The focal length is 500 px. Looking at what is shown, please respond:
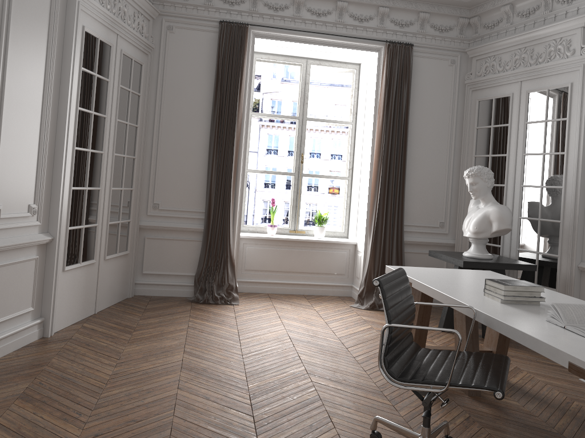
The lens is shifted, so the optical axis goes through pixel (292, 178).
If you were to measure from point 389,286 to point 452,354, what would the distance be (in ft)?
1.77

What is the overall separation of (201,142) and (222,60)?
3.14 ft

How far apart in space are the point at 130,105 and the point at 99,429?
131 inches

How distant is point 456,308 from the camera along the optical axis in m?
2.84

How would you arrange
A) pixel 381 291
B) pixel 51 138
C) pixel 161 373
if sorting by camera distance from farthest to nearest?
pixel 51 138
pixel 161 373
pixel 381 291

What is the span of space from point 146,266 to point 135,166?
3.73 ft

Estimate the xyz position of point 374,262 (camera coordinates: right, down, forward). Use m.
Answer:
(0.96, 0.99, 5.90)

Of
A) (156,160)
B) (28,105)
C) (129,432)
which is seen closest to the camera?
(129,432)

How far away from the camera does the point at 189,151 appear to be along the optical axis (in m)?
5.70

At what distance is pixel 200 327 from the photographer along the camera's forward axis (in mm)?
4532

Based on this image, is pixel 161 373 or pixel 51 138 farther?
pixel 51 138

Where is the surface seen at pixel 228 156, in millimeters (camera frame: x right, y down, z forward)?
(-715, -242, 5665)

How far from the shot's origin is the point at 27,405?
2796 mm

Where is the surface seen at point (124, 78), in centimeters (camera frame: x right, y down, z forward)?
(-165, -98, 498)

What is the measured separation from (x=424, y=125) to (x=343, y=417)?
4026 mm

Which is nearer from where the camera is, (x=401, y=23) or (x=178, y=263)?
(x=178, y=263)

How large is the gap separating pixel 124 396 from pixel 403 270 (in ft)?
5.93

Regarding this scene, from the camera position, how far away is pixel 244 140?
5.76 meters

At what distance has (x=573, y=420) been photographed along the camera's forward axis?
10.2 ft

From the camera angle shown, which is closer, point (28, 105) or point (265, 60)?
point (28, 105)

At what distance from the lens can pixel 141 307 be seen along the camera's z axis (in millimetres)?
5074

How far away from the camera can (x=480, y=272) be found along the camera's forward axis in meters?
4.01

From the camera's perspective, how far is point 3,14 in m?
3.29
